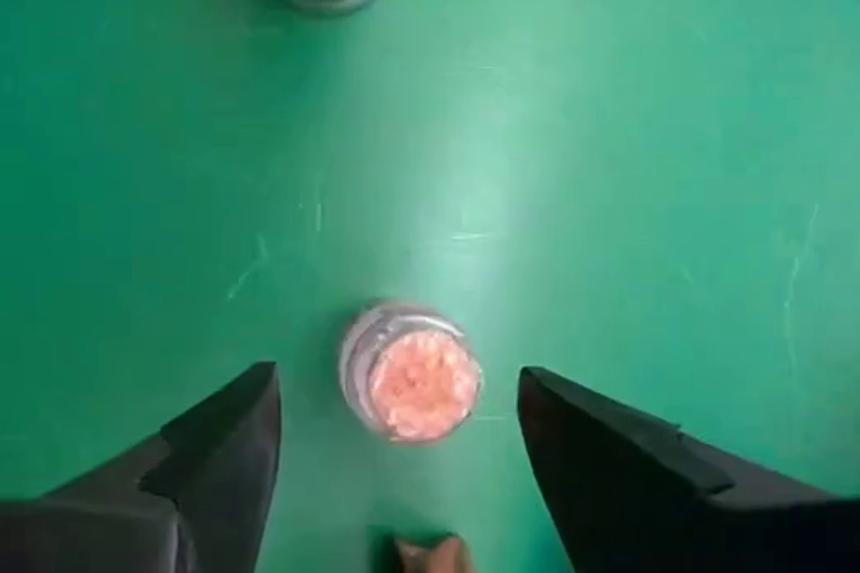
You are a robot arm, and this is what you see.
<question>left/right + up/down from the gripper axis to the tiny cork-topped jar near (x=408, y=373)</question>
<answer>Go 1 centimetre to the right and 2 centimetres down.</answer>
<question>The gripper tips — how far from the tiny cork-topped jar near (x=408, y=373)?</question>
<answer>The gap is 5 centimetres.</answer>
